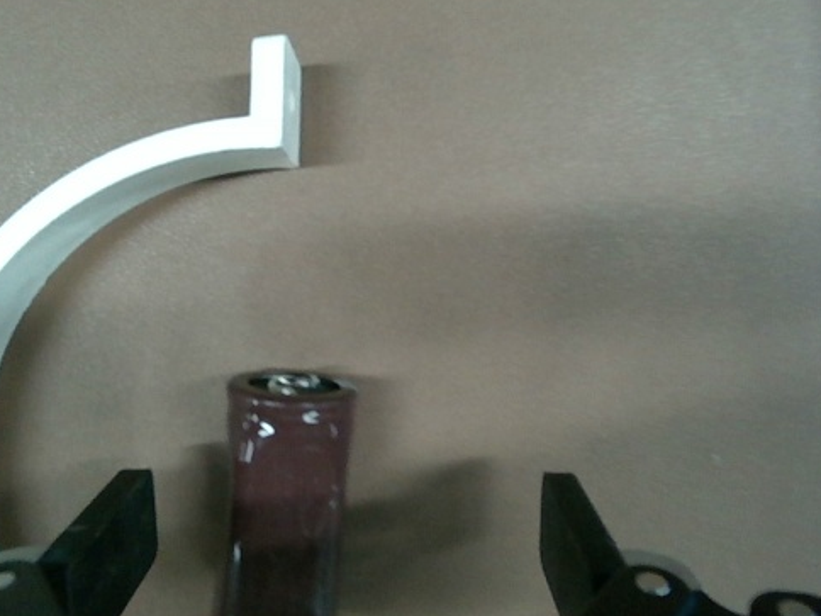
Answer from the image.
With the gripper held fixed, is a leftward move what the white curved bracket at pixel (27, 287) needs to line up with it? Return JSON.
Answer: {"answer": false}
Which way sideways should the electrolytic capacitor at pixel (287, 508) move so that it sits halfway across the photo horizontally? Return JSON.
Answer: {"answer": "right"}
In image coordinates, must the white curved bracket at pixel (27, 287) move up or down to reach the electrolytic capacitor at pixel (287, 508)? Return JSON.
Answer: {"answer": "down"}
